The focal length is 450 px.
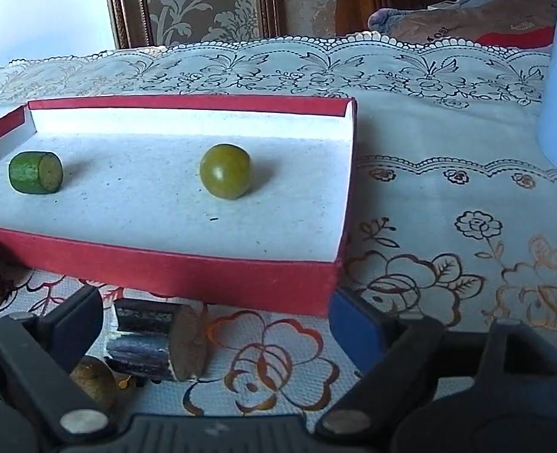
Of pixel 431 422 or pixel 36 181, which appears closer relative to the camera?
pixel 431 422

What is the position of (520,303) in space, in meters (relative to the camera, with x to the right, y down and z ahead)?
(0.122, 0.040, 0.199)

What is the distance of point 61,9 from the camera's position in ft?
2.54

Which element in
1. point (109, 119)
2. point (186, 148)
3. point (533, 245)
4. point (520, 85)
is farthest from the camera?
point (520, 85)

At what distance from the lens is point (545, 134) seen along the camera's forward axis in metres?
0.32

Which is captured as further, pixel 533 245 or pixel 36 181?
pixel 36 181

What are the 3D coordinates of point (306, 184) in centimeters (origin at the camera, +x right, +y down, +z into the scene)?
(1.8, -2.8, 29.3)

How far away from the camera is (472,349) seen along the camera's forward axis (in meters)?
0.09

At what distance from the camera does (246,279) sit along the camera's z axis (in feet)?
0.64

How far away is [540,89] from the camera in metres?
0.44

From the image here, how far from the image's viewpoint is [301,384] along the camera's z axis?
0.576ft

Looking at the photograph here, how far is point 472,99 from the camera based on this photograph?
0.41m

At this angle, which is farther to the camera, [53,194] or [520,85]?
[520,85]

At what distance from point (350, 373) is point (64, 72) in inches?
23.41

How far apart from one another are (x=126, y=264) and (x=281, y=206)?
0.347 feet

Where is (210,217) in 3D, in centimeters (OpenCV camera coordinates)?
(-4.1, -0.6, 26.8)

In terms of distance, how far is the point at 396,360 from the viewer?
0.259 feet

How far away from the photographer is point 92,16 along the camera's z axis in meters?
0.81

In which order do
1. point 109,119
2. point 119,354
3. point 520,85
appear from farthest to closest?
point 520,85 → point 109,119 → point 119,354

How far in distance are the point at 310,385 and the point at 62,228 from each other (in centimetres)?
18.9

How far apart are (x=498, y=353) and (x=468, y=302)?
138 mm

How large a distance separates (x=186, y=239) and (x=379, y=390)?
0.644ft

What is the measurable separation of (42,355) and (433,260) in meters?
0.20
